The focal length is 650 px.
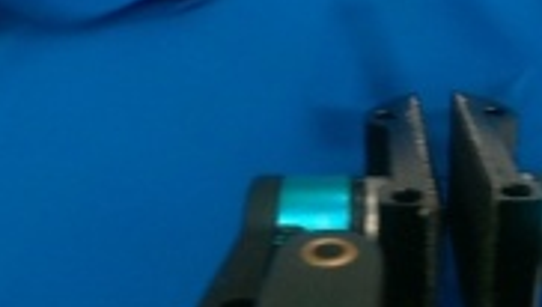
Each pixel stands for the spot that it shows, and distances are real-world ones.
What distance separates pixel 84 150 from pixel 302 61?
62 millimetres

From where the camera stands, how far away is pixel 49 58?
202 mm

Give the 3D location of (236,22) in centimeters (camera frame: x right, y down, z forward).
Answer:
(-0.9, -3.8, 19.1)

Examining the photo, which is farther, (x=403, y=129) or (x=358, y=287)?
(x=403, y=129)

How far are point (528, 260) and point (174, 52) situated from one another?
0.133m

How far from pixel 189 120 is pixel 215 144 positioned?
0.012m

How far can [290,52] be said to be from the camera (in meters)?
0.179

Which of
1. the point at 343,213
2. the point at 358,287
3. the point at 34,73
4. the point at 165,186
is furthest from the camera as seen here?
the point at 34,73

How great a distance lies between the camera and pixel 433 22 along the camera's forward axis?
16.7cm

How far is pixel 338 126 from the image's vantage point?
161 mm

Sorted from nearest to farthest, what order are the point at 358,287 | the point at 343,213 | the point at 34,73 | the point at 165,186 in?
the point at 358,287 → the point at 343,213 → the point at 165,186 → the point at 34,73

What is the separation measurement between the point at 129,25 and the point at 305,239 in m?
0.144

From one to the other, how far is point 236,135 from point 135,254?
3.9 centimetres

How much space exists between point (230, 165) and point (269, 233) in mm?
80

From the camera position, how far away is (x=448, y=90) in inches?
6.05

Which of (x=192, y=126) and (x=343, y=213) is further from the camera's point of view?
(x=192, y=126)

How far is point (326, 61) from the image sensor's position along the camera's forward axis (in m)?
0.173

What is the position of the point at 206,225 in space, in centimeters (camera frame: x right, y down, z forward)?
(-1.4, 1.6, 15.3)

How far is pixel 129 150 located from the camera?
0.574 ft

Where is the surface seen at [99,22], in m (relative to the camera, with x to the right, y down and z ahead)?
(-0.051, -0.040, 0.205)

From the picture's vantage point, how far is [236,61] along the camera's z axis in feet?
0.600

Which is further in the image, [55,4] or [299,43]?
[55,4]

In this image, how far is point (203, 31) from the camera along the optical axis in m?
0.193
